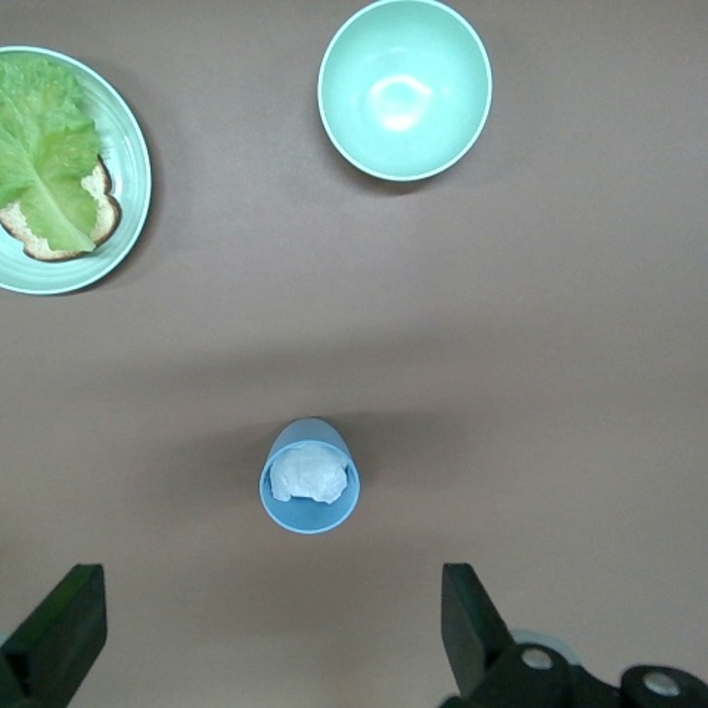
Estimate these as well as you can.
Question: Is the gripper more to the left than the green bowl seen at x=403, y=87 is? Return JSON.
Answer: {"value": true}

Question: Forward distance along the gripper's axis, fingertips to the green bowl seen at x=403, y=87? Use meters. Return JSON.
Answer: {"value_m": 0.336}

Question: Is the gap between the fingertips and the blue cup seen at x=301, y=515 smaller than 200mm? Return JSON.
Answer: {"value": false}

